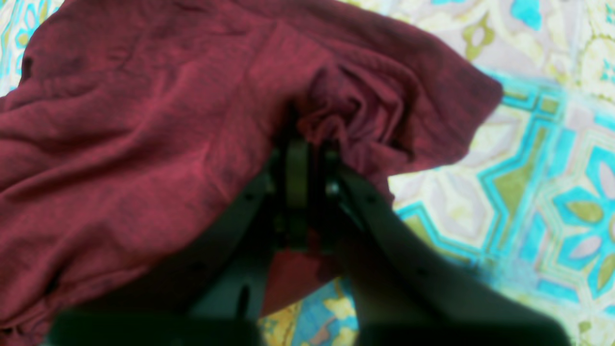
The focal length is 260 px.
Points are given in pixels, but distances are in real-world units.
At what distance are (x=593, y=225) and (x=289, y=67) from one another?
153mm

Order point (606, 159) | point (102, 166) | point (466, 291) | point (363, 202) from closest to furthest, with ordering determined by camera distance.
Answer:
1. point (466, 291)
2. point (363, 202)
3. point (606, 159)
4. point (102, 166)

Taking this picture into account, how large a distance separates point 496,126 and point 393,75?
5.3 centimetres

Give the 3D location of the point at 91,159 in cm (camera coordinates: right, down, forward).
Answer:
(-12.0, -0.8, 14.5)

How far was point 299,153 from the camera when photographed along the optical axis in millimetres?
99

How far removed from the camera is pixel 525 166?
0.12m

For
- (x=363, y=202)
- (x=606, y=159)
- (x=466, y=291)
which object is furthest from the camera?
(x=606, y=159)

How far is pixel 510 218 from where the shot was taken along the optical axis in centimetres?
12.2

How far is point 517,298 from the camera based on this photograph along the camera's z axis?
125mm

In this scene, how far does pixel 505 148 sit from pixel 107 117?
20.2 cm

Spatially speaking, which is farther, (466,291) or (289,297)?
(289,297)

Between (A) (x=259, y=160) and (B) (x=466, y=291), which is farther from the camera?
(A) (x=259, y=160)

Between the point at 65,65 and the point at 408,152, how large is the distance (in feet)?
0.63

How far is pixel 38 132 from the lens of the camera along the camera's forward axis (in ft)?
0.48

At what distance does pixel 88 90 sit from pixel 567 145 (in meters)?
0.24

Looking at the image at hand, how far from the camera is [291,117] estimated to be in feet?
0.40

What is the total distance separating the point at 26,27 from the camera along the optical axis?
0.582 ft

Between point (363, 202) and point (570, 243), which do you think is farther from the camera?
point (570, 243)

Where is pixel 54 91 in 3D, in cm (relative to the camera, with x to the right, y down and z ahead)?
(-14.4, -4.7, 14.7)

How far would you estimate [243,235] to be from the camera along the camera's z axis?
0.07 m

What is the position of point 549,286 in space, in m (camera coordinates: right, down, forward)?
(0.113, 0.053, 0.121)

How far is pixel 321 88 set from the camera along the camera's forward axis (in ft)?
0.38

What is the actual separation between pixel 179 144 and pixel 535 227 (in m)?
0.18
